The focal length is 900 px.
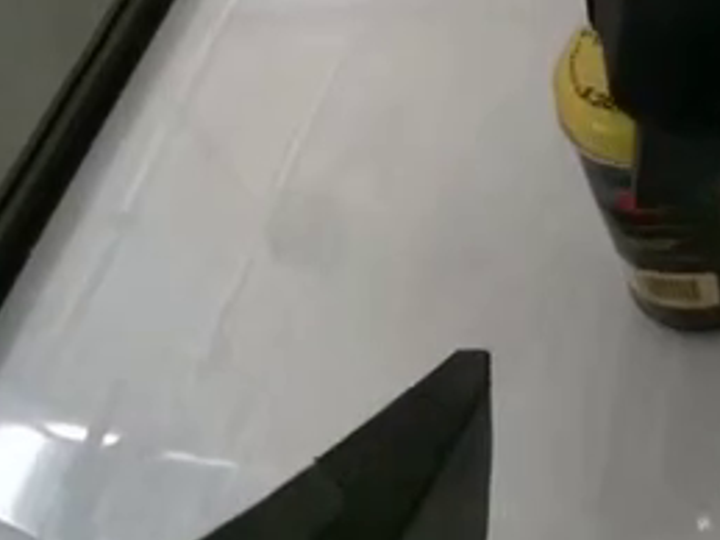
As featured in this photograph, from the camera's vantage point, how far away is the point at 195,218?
0.413 meters

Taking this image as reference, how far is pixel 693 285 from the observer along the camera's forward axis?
10.22 inches

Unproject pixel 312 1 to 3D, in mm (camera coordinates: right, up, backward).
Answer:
(-23, 135, -460)

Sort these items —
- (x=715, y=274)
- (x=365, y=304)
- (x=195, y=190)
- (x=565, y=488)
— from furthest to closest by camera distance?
(x=195, y=190) → (x=365, y=304) → (x=565, y=488) → (x=715, y=274)

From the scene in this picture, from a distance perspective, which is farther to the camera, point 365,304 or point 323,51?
point 323,51

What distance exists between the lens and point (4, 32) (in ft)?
7.454

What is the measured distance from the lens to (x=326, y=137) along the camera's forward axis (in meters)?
0.405

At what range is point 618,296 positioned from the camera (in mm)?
305

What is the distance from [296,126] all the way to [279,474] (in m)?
0.163

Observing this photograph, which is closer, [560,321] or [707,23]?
[707,23]

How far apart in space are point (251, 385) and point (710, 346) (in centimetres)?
17.0

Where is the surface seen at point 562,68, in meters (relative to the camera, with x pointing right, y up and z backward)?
(0.050, 0.050, -0.219)

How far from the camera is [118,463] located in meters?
0.363

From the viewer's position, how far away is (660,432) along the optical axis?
27.5cm

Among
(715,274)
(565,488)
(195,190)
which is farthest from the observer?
(195,190)

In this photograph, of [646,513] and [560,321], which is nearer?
[646,513]

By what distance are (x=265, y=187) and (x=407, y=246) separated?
8.1 centimetres

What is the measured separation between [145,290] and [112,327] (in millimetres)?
20

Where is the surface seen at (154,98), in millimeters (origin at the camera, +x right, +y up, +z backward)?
(-99, 85, -470)

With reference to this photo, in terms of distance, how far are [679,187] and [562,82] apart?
4.2 cm

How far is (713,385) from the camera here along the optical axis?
27.5 centimetres

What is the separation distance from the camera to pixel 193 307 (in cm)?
38.7
